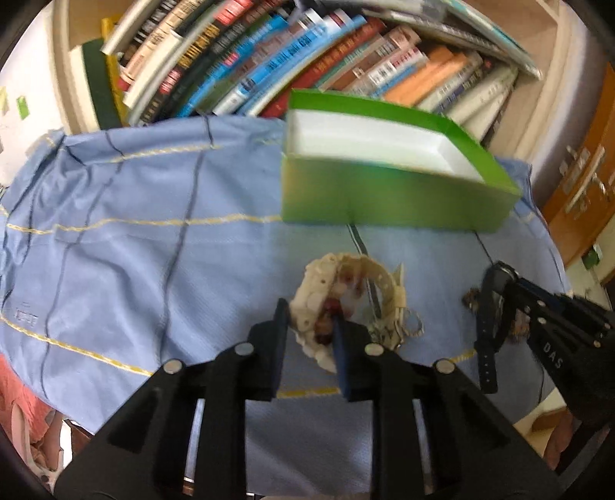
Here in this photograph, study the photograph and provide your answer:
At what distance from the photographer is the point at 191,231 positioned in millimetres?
210

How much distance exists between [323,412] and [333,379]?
2.4 cm

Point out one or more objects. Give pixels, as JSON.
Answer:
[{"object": "cream beaded bracelet", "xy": [319, 285]}]

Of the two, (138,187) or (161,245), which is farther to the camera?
(138,187)

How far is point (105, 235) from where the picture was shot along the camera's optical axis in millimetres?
193

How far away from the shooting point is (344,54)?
0.249 m

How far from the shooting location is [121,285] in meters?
0.158

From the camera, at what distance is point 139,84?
22.1 cm

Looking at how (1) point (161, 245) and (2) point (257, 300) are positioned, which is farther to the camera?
(1) point (161, 245)

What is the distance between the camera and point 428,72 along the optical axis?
0.865ft

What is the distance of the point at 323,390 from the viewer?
0.137 metres

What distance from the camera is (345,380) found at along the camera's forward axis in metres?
0.068

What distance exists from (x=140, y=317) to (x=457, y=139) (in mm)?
473

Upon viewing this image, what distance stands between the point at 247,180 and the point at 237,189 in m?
0.018

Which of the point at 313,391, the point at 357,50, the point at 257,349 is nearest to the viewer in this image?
the point at 257,349

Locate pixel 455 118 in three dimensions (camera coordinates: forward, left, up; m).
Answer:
(0.313, -0.261, 0.223)

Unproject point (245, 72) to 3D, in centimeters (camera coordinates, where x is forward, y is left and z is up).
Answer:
(27.1, 9.1, 25.3)

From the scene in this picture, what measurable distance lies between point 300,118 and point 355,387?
1.168ft
